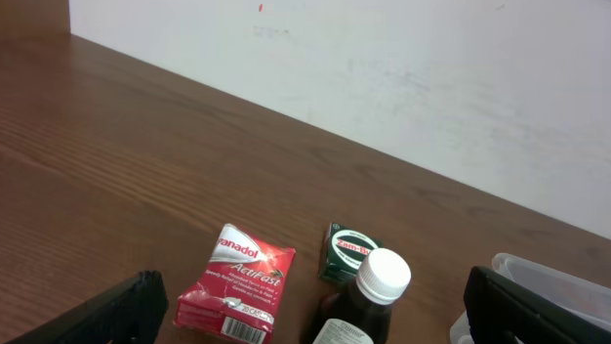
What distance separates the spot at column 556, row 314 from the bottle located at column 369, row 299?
around 14.1 cm
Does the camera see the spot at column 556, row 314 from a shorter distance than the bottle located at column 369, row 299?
yep
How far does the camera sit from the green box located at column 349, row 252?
around 32.5 cm
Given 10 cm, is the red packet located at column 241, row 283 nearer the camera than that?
nope
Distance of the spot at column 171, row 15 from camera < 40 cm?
nope
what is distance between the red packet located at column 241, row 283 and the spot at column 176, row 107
around 37.3 cm
